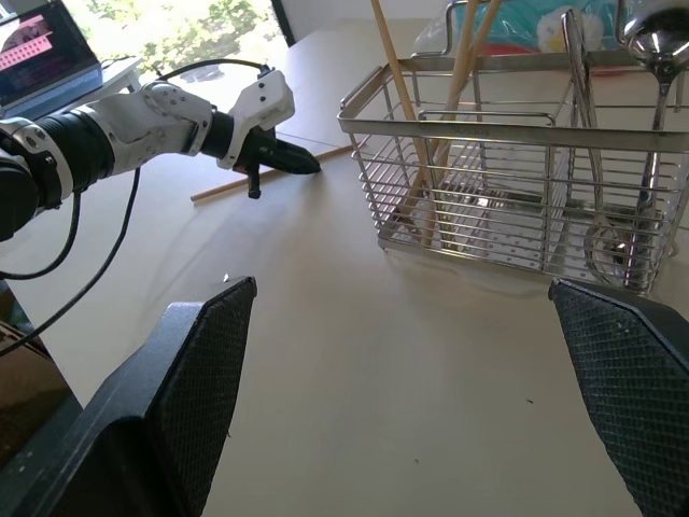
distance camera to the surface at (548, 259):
31 cm
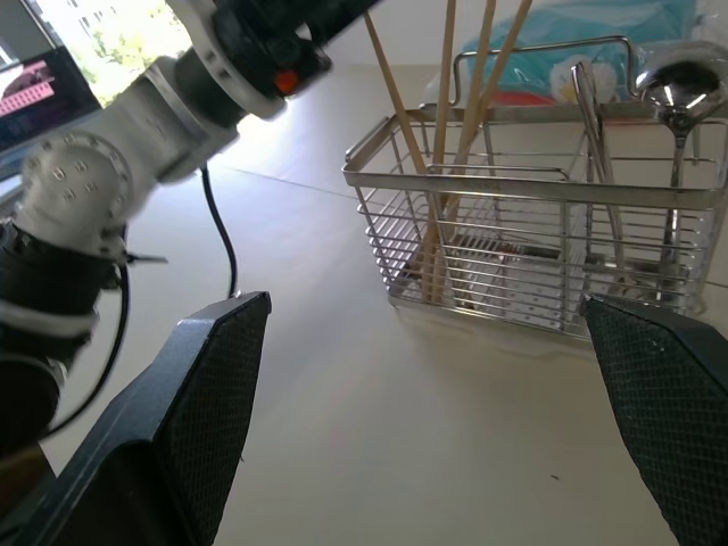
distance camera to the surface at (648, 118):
25 cm
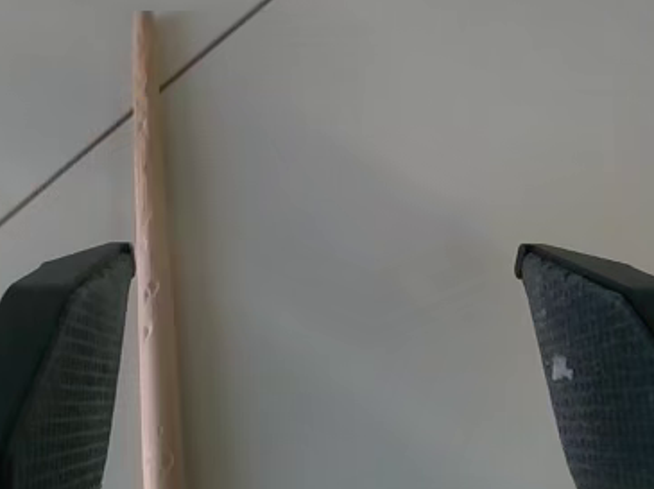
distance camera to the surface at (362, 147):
14 cm
